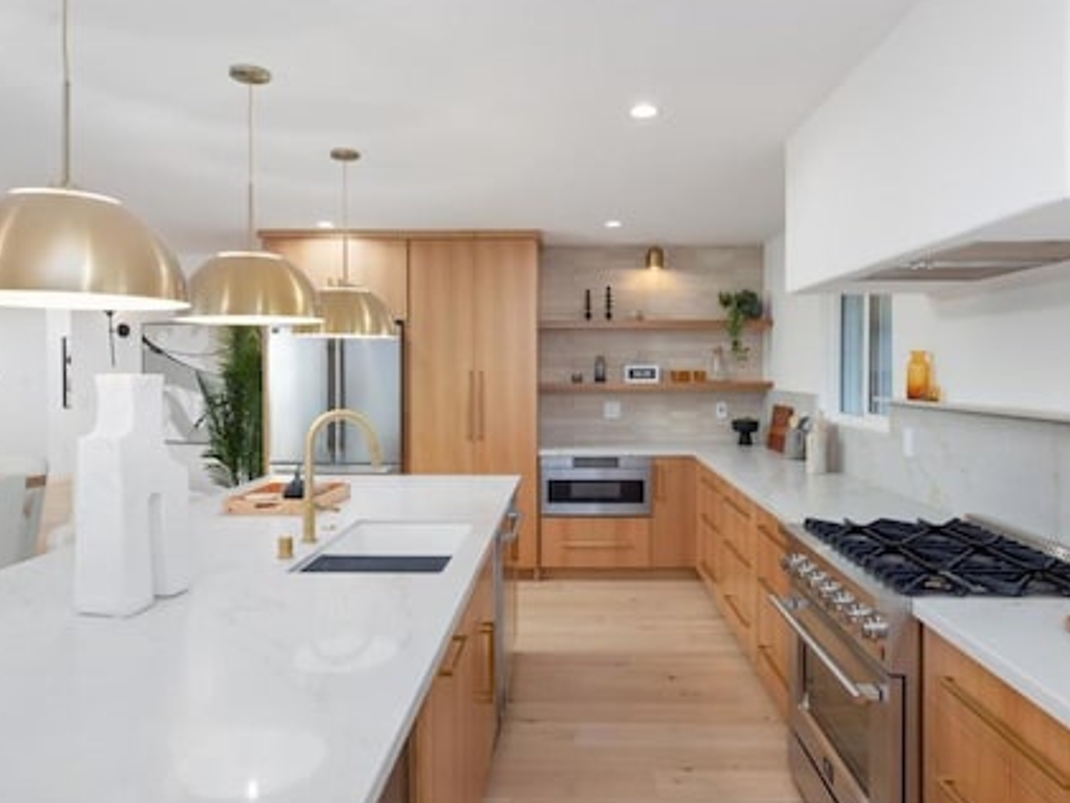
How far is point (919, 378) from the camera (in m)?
3.008
